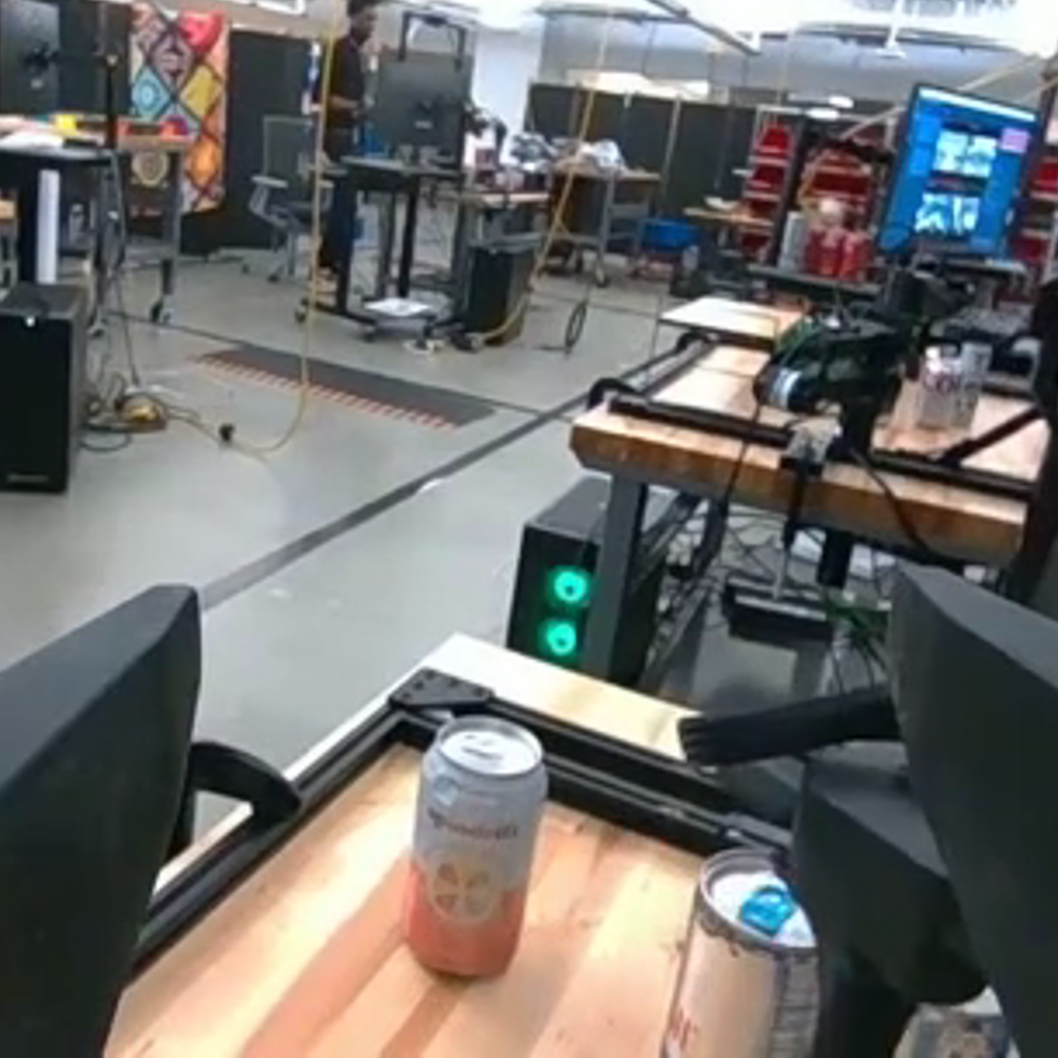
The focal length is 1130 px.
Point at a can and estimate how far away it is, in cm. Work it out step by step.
Location: (483, 785)
Edge pixels: (457, 971), (492, 720)
Apparent size = √((492 - 457)² + (971 - 720)²) = 253 px
Real size ≈ 13.2 cm
Distance from the camera = focal length · real size / apparent size = 1130 · 13.2 / 253 = 59.0 cm
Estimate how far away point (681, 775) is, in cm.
77.3
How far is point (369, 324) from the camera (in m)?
6.43
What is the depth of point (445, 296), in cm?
652.9
